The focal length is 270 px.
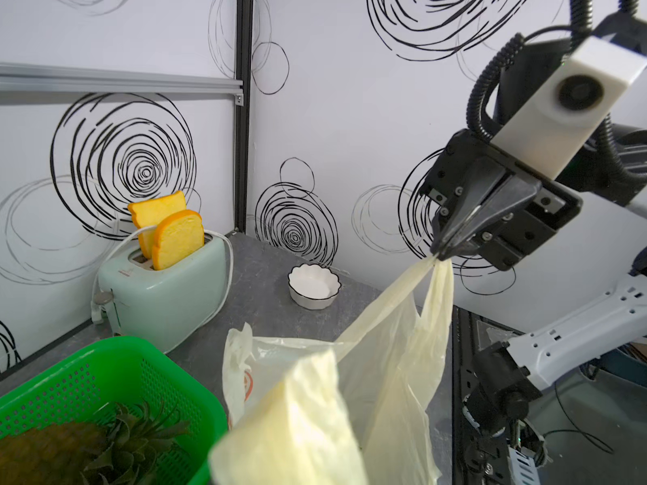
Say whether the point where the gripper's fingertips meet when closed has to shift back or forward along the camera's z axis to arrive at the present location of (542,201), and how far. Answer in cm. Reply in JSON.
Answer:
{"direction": "forward", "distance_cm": 11.5}

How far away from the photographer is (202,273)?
1.696 ft

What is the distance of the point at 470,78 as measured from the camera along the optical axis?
23.32 inches

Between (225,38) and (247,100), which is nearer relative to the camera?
(225,38)

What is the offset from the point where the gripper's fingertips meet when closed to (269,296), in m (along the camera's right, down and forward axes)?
(-0.136, 0.079, 0.595)

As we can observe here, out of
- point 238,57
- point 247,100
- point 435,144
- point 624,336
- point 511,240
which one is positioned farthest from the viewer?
point 247,100

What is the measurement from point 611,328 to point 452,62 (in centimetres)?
52.3

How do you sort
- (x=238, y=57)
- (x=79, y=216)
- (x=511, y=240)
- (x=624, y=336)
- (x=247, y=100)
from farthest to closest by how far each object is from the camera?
(x=247, y=100), (x=238, y=57), (x=79, y=216), (x=624, y=336), (x=511, y=240)

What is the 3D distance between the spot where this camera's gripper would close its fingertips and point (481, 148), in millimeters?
210

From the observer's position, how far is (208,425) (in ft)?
1.149

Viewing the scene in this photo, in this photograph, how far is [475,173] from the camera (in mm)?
203

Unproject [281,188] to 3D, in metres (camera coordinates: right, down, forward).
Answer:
(-0.139, -0.161, 0.865)

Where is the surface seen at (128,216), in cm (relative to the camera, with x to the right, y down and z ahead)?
(-44.4, -5.5, 59.1)

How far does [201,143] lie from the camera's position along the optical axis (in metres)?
0.719

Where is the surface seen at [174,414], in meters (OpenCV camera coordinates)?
(-0.046, 0.050, 0.081)

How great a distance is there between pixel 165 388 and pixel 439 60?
0.778 m

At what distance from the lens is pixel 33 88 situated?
357 mm

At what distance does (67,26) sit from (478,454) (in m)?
0.652

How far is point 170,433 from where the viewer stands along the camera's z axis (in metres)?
0.079

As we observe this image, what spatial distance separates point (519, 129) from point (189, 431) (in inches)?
19.45

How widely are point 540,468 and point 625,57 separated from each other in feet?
1.918

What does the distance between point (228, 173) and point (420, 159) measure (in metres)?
0.570

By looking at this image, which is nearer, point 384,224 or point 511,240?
point 511,240

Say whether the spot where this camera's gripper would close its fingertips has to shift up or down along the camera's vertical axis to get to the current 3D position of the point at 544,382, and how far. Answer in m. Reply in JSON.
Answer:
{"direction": "down", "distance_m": 0.144}

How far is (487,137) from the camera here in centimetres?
22.9

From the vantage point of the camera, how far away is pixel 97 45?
43.7 centimetres

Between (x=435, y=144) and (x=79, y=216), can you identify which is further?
(x=435, y=144)
